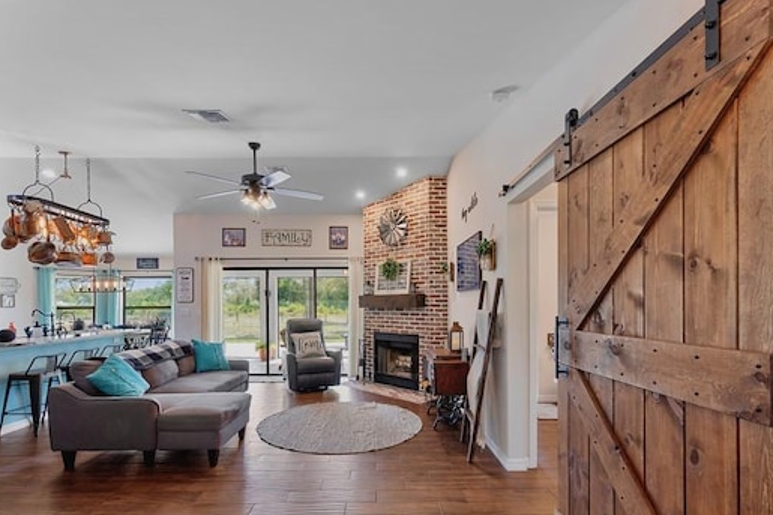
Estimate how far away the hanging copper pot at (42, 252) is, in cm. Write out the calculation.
Edge pixels: (27, 252), (57, 252)
Actual size ~ 32.5 cm
Size in the image = 57 - 27 = 30 px
Focal length ~ 430 px
Distance = focal length * actual size / size in the image = 430 * 32.5 / 30 = 465.8 cm
